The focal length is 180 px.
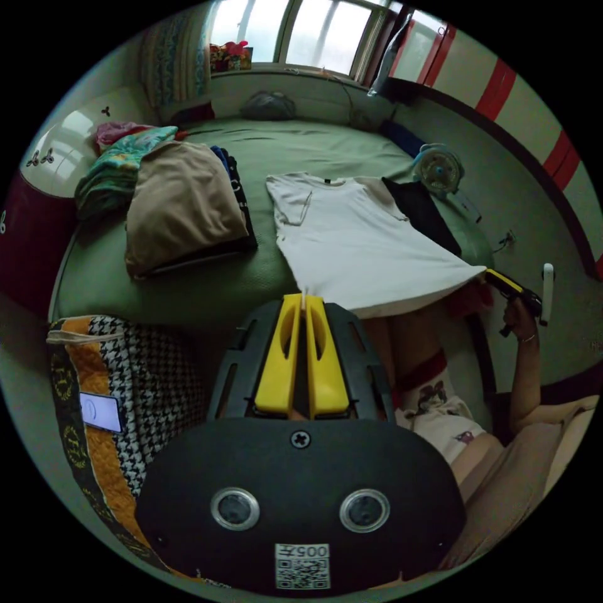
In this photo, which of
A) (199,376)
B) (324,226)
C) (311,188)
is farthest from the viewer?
(199,376)

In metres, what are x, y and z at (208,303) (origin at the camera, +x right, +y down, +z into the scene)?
(-0.225, -0.010, 0.380)

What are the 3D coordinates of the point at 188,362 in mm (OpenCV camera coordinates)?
(-419, 200, 542)

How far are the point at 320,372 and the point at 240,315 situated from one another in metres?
0.372

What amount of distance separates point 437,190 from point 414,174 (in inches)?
6.28

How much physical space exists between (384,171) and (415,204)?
0.890 feet

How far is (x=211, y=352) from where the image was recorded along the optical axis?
28.68 inches

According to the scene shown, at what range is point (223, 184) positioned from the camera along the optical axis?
12.73 inches

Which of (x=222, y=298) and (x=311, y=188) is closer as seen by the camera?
(x=222, y=298)

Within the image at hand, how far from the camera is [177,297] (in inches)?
14.20

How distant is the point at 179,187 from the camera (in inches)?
10.20

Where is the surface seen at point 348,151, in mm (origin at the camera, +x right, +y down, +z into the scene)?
(244, -871, 739)

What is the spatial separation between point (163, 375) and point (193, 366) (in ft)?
0.517

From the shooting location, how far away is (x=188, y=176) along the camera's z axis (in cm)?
27.0

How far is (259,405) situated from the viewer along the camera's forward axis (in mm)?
61

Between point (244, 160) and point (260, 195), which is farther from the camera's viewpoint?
point (244, 160)

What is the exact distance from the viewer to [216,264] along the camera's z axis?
1.275 feet

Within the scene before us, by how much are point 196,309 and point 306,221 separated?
1.209 ft

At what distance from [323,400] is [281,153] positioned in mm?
899

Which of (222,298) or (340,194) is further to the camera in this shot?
(340,194)

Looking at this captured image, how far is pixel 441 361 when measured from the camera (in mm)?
347

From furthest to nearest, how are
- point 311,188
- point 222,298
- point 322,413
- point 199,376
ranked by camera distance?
point 199,376
point 311,188
point 222,298
point 322,413

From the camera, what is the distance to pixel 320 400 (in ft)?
0.211
